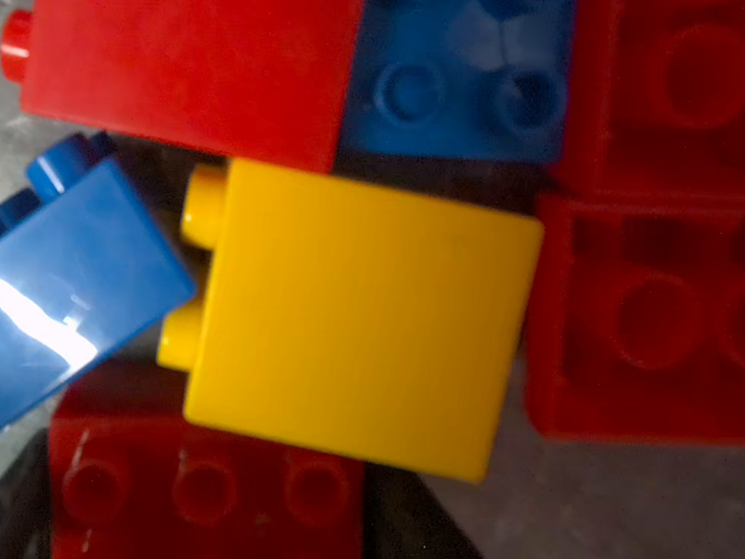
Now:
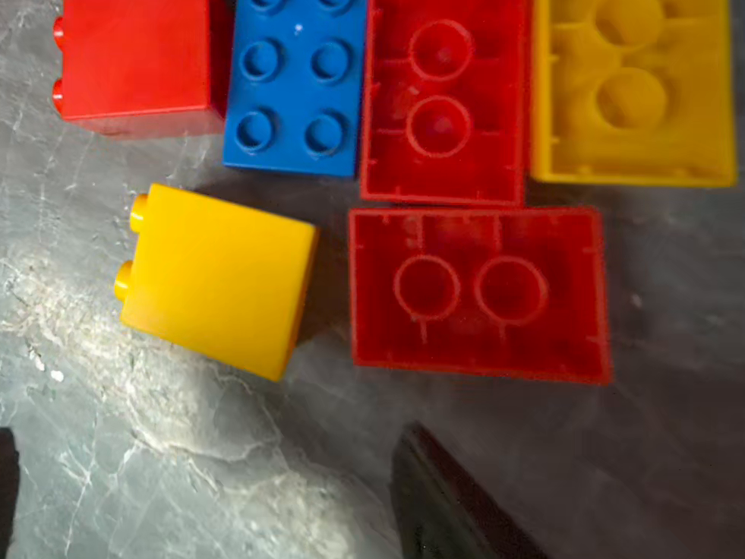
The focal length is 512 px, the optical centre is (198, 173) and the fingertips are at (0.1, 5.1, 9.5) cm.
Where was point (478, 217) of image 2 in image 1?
out of view
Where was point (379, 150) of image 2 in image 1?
[615, 117]
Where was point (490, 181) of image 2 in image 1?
out of view
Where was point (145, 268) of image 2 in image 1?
[230, 318]
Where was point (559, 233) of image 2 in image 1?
out of view
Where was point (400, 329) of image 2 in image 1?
[603, 379]
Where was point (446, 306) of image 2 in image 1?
[678, 349]
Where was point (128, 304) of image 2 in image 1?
[200, 382]
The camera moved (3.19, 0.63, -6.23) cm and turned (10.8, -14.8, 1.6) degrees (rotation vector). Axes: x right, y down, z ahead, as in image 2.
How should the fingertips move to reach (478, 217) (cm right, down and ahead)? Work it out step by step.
Same point in image 1: out of view, so can't triangulate
Depth ≈ 10.9 cm
Right of the camera = (x − centre x) × depth / focal length = (478 − 198) × 10.9 / 512 = 6.0 cm
Down from the camera = (y − centre y) × depth / focal length = (217 − 173) × 10.9 / 512 = 0.9 cm
Offset = (right, down, depth) − fingertips = (6.0, 0.9, 10.9) − (0.1, 5.1, 9.5) = (5.9, -4.2, 1.4) cm
Would the fingertips close on that exact spot? no
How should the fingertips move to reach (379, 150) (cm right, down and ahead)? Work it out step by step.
Same point in image 1: (615, 117)
Lens distortion: small
With the camera's turn undone = (615, 117) rotated by (-10.8, 14.8, -1.6) degrees = (896, 195)
Parallax in x = 896 − 379 = 517 px
Pixels from centre = 896 − 198 = 698 px
Depth = (focal length × move right − pixels from centre × move ahead) / parallax = (512 × 3.19 − 698 × (-6.23)) / 517 = (1633.28 − (-4348.54)) / 517 = 5981.82 / 517 = 11.6 cm
Right of the camera = (x − centre x) × depth / focal length = (379 − 198) × 11.6 / 512 = 4.1 cm
Down from the camera = (y − centre y) × depth / focal length = (150 − 173) × 11.6 / 512 = -0.5 cm
Offset = (right, down, depth) − fingertips = (4.1, -0.5, 11.6) − (0.1, 5.1, 9.5) = (4.0, -5.6, 2.1) cm
Would the fingertips close on that exact spot? no
